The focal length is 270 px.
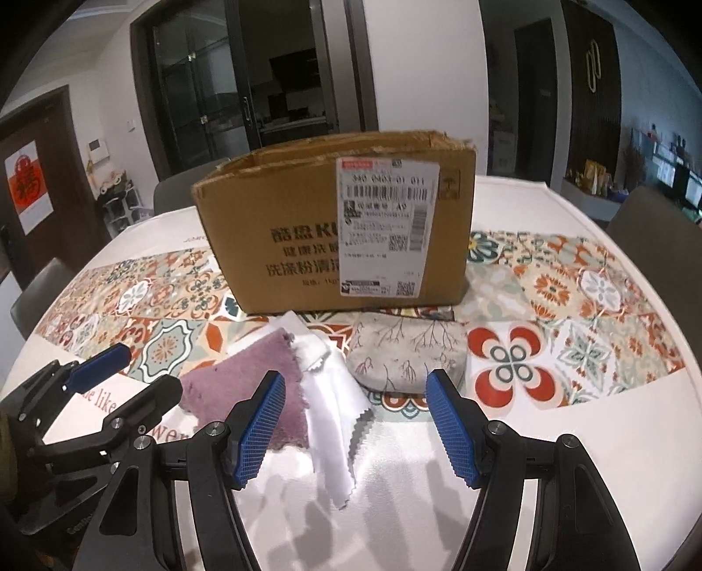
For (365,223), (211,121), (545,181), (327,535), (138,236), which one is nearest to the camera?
(327,535)

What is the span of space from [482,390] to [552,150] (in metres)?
2.91

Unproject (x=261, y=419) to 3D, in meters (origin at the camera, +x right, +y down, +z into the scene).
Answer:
(-0.033, 0.041, 0.086)

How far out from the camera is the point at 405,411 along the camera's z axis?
18.5cm

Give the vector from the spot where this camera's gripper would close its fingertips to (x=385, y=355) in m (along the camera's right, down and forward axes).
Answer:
(0.022, 0.003, 0.070)

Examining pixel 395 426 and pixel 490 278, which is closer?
pixel 395 426

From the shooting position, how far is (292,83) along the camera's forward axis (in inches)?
101.51

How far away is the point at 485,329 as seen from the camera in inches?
9.12

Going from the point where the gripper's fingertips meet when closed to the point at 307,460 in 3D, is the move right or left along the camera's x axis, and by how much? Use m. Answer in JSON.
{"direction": "left", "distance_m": 0.034}

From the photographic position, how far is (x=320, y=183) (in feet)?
0.59

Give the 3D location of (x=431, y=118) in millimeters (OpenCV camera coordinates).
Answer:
(389, -926, 1097)

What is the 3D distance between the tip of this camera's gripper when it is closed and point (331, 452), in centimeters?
6.1

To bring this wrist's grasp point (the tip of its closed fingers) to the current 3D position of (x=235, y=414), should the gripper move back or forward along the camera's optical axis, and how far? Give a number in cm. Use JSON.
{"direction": "back", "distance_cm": 4.7}

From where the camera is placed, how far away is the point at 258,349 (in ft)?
0.68

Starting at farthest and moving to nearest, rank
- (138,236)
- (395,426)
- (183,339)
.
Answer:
1. (138,236)
2. (183,339)
3. (395,426)

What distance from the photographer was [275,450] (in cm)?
17.1

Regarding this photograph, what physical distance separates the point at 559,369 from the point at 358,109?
1.50 m

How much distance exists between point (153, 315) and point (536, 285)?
50.3 cm

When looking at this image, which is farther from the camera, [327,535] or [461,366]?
[461,366]

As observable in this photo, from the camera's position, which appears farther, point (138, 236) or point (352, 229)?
point (138, 236)

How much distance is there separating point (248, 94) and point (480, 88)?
127.3cm

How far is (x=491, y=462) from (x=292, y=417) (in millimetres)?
137

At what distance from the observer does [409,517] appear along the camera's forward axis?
12.7cm

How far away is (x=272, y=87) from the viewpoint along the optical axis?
260.3cm

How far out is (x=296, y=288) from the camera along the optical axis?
24.9 cm

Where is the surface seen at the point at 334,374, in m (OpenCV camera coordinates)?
(-0.015, 0.056, 0.204)

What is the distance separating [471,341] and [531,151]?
3299 mm
